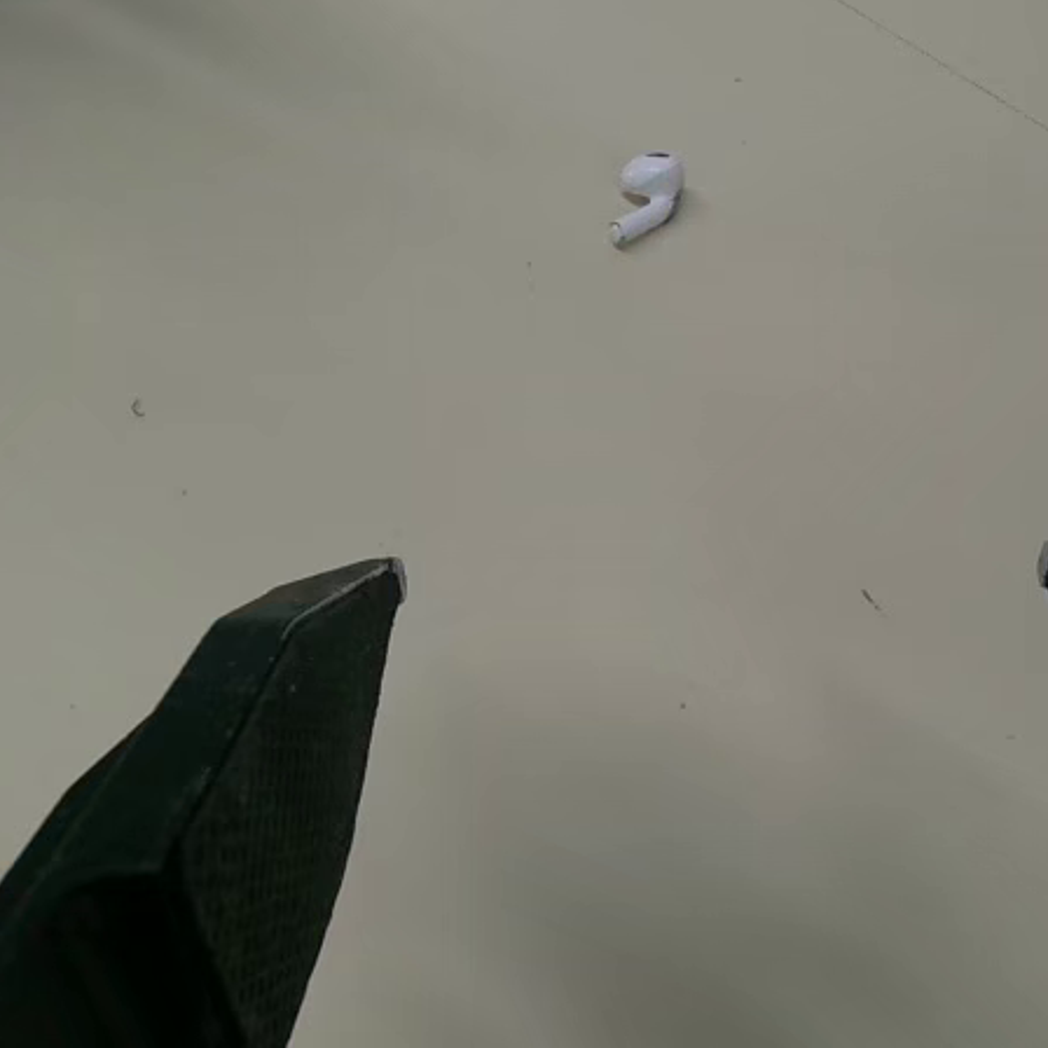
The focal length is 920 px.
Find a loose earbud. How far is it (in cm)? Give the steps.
Location: (651, 185)
Endpoints: (642, 236), (656, 153)
Span in pixels = sqrt((656 - 642)^2 + (236 - 153)^2) = 84 px
True span: about 2.3 cm
Distance from the camera = focal length * true span / span in pixels = 920 * 2.3 / 84 = 25.2 cm
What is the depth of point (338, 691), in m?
0.083
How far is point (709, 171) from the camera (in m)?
0.255
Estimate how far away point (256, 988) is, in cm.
6.5
